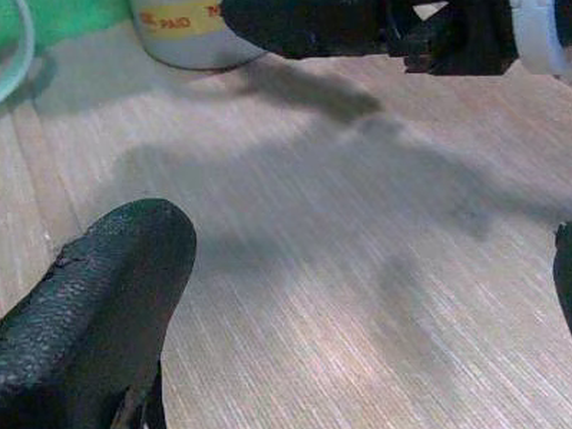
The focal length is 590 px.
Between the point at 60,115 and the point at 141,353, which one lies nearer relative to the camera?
the point at 141,353

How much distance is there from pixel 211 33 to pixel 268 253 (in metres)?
0.116

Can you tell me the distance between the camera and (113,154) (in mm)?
254

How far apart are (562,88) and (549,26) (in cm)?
11.7

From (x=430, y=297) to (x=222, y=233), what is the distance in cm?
7.9

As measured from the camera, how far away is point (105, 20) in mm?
319

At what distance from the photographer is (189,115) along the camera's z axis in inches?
10.50

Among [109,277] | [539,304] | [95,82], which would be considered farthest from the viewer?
[95,82]

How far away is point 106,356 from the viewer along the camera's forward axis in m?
0.072

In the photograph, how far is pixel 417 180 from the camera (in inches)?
9.00

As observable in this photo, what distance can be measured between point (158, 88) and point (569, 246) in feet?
0.746

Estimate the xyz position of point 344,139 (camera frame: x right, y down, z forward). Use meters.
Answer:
(0.025, -0.032, 0.248)

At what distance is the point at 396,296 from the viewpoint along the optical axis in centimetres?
19.4

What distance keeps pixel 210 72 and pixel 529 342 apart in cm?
19.1

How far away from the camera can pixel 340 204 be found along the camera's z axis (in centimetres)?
22.4

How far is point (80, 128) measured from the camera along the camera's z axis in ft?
0.879

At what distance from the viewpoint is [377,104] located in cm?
26.1

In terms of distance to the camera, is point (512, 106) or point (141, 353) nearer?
point (141, 353)

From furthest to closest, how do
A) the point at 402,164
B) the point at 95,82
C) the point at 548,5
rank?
1. the point at 95,82
2. the point at 402,164
3. the point at 548,5

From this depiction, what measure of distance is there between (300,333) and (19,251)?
11.2 centimetres

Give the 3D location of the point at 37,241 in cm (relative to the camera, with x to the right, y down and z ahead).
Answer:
(-9.3, 1.0, 22.5)

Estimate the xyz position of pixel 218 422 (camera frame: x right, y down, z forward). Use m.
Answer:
(-0.019, 0.060, 0.172)

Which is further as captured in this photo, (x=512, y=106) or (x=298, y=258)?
(x=512, y=106)
